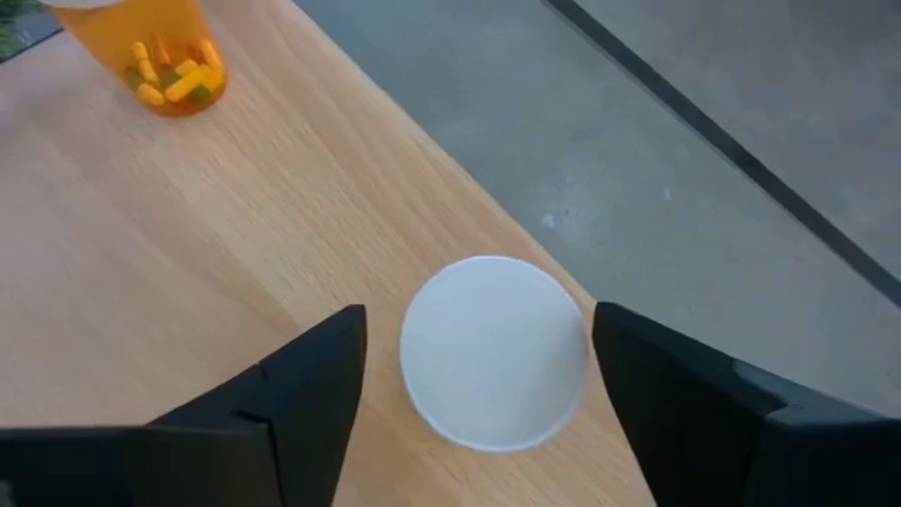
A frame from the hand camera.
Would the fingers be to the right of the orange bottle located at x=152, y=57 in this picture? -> yes
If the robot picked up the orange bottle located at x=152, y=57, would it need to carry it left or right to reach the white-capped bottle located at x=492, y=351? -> right
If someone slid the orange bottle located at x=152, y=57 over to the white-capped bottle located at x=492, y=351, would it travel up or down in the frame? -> down
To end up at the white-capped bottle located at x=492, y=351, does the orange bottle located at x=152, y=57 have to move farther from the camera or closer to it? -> closer
